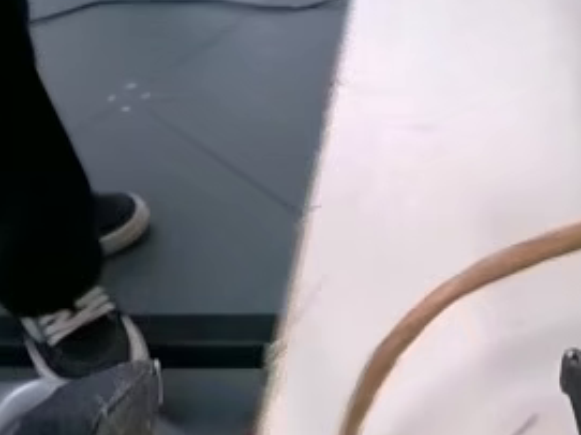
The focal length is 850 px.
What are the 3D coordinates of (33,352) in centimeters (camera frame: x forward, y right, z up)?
(106.2, -33.1, -17.2)

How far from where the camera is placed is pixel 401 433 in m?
0.149

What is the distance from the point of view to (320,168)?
20.1cm

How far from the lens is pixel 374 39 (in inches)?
8.96

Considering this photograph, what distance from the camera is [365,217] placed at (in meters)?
0.186

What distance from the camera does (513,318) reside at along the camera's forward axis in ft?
0.530

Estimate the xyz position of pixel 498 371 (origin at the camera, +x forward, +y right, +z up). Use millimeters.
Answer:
(154, 38, -28)

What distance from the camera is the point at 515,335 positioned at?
15.9 cm

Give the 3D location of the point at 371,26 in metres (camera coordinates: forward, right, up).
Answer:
(0.231, 0.021, 0.050)

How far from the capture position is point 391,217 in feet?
0.608

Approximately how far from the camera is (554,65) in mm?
211

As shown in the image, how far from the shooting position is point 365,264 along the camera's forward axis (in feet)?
0.580
